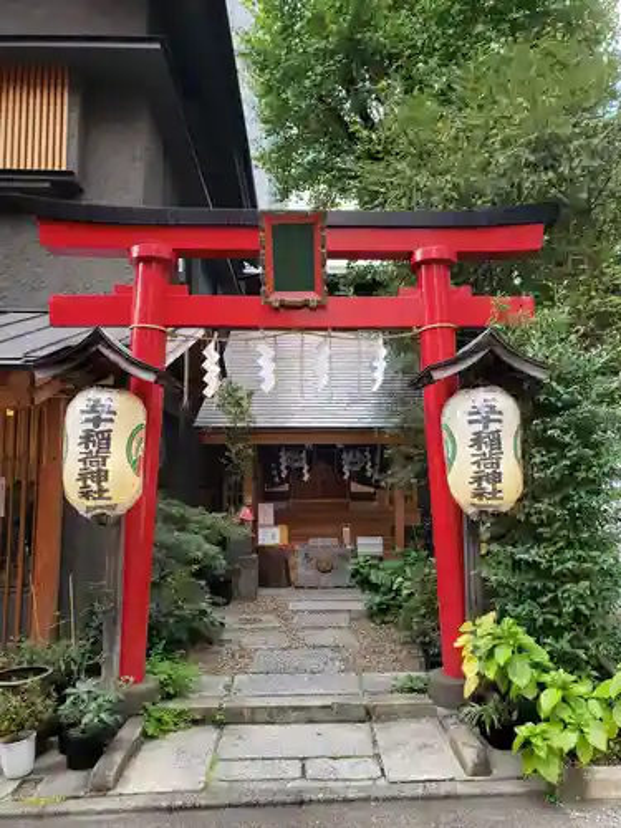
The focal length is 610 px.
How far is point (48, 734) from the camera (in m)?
5.258
